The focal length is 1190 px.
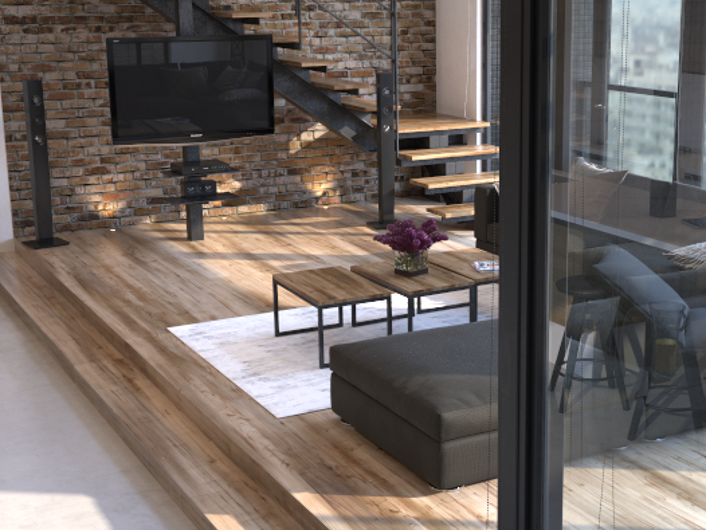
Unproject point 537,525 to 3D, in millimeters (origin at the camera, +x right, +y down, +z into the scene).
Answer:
(506, 715, 3238)

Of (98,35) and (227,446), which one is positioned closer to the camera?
(227,446)

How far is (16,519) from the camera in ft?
16.2

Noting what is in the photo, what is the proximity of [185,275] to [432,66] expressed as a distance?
11.8ft

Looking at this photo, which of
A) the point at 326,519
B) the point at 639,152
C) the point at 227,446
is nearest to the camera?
the point at 639,152

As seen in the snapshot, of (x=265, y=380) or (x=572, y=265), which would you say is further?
(x=265, y=380)

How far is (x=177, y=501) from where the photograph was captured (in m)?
5.00

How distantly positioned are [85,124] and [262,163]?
147 cm

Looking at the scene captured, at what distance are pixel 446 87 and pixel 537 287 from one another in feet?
24.8

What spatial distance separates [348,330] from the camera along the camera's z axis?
666 centimetres

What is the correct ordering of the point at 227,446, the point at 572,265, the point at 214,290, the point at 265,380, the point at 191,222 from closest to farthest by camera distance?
the point at 572,265, the point at 227,446, the point at 265,380, the point at 214,290, the point at 191,222

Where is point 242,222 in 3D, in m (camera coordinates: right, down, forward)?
(-0.88, -0.35, 9.73)

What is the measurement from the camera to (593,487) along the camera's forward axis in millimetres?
2990

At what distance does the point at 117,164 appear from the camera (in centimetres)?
952

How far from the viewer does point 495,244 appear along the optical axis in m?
7.72

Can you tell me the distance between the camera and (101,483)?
17.3 feet

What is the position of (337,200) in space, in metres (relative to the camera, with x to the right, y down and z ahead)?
(-0.13, -0.56, 10.41)

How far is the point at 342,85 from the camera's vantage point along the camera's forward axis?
9.23 meters

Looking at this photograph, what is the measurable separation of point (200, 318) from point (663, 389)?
460cm

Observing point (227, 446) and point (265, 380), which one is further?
point (265, 380)

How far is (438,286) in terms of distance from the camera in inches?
243

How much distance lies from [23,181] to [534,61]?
6.93 meters

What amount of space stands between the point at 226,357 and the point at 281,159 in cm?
408
